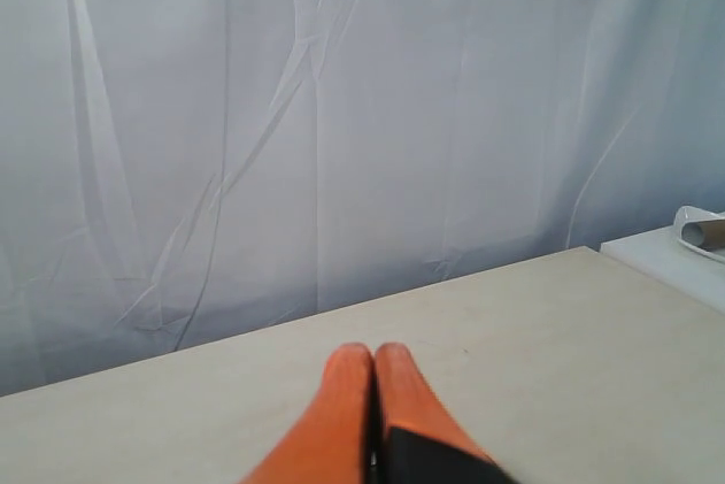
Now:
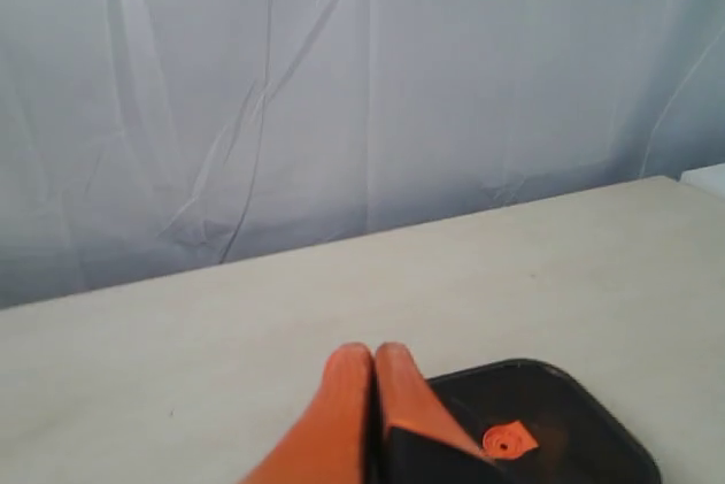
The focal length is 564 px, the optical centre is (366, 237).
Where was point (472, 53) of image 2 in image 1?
[408, 148]
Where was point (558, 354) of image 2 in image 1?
[488, 428]
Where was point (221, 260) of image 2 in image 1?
[176, 346]
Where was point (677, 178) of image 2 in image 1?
[597, 249]
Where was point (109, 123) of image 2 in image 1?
[73, 224]
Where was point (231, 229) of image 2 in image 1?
[187, 314]
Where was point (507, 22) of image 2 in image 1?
[437, 122]
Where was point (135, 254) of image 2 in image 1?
[94, 342]
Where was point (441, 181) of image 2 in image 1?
[385, 258]
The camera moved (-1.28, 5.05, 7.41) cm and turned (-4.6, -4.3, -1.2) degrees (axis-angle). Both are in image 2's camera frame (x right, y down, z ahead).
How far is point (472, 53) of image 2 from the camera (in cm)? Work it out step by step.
In image 1: (408, 148)
Lens distortion: small
Corrected for the turn = (408, 148) rotated by (4.6, 4.3, 1.2) degrees = (454, 101)
Parallax in y = 101 − 53 = 48 px
Pixels from centre = 101 − 237 = -136 px
Depth = (focal length × move down − pixels from centre × move ahead) ÷ parallax = (564 × 5.05 − (-136) × 7.41) ÷ 48 = (2848.2 − (-1007.76)) ÷ 48 = 3855.96 ÷ 48 = 80.3 cm
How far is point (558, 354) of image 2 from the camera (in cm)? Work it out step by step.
In image 1: (488, 428)
Lens distortion: small
Corrected for the turn = (488, 428) rotated by (4.6, 4.3, 1.2) degrees = (526, 385)
Parallax in x = 526 − 558 = -32 px
Pixels from centre = 526 − 366 = 160 px
Depth = (focal length × move right − pixels from centre × move ahead) ÷ parallax = (564 × (-1.28) − 160 × 7.41) ÷ (-32) = (-721.92 − 1185.6) ÷ (-32) = -1907.52 ÷ (-32) = 59.6 cm
